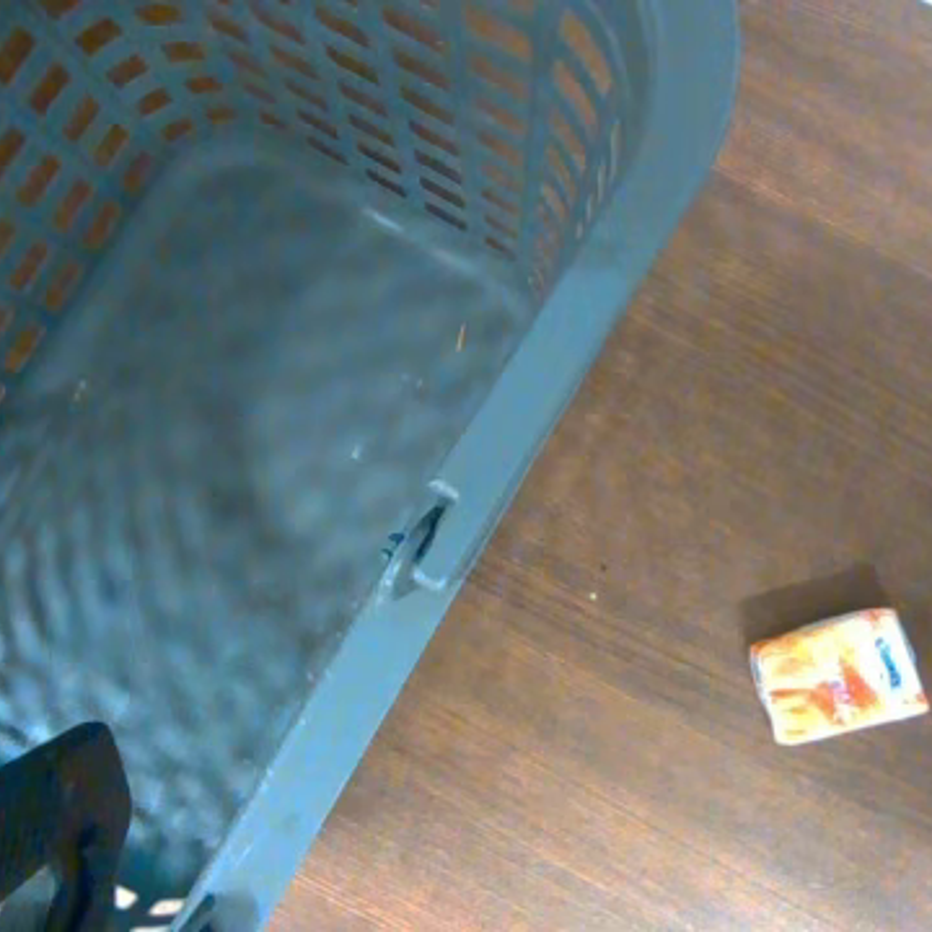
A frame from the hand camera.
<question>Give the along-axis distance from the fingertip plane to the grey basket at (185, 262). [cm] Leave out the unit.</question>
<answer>38.3</answer>
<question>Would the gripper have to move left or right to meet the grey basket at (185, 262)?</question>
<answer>left</answer>
